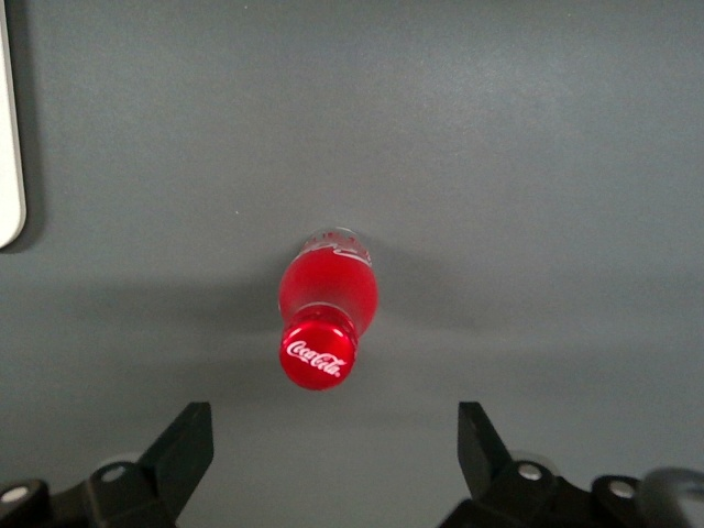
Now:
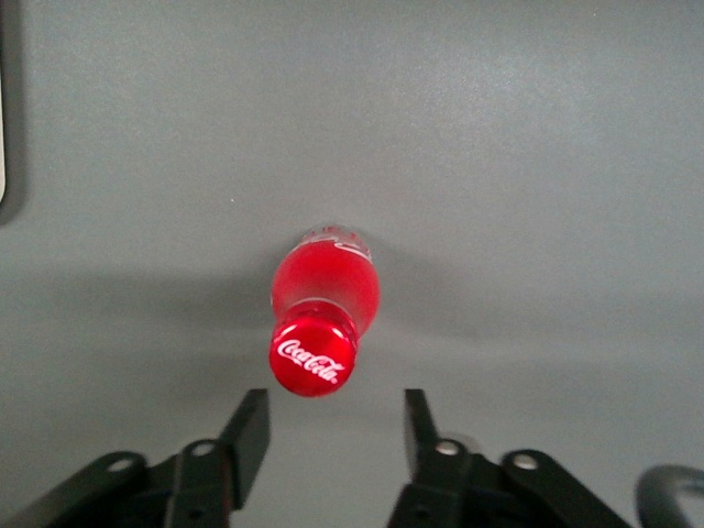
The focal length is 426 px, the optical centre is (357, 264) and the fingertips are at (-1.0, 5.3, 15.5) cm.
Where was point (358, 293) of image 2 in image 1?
[356, 295]
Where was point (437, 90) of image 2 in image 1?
[423, 97]
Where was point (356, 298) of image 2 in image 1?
[356, 300]
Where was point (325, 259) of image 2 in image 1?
[325, 265]
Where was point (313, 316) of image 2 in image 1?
[316, 319]
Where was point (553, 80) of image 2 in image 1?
[534, 80]
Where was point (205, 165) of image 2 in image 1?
[209, 181]
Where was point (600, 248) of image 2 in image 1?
[588, 236]
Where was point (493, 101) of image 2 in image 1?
[477, 103]
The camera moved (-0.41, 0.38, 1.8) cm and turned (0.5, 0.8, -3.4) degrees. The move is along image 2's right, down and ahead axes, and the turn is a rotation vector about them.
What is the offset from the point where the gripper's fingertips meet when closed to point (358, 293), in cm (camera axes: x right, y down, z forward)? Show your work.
In image 1: (356, 295)
Lens distortion: small, but the parallax is too slight for a reliable depth
Depth ≈ 17.3 cm
Right of the camera = (x − centre x) × depth ÷ focal length = (358 − 357) × 17.3 ÷ 426 = 0.0 cm
Down from the camera = (y − centre y) × depth ÷ focal length = (293 − 264) × 17.3 ÷ 426 = 1.2 cm
From the fingertips = (right, down, depth) − fingertips = (0.0, 1.2, 17.3) − (-1.0, 5.3, 15.5) = (1.0, -4.1, 1.8) cm
Between the fingers? no
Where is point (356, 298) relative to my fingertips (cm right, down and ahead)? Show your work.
In image 1: (356, 300)
Lens distortion: small
Without the rotation = (356, 300) rotated by (-0.5, -0.8, 3.4) degrees = (348, 303)
Parallax in x = 348 − 356 = -8 px, too small to triangulate
Depth ≈ 16.8 cm
Right of the camera = (x − centre x) × depth ÷ focal length = (356 − 357) × 16.8 ÷ 426 = 0.0 cm
Down from the camera = (y − centre y) × depth ÷ focal length = (298 − 264) × 16.8 ÷ 426 = 1.3 cm
From the fingertips = (right, down, depth) − fingertips = (0.0, 1.3, 16.8) − (-1.0, 5.3, 15.5) = (1.0, -4.0, 1.3) cm
Between the fingers? no
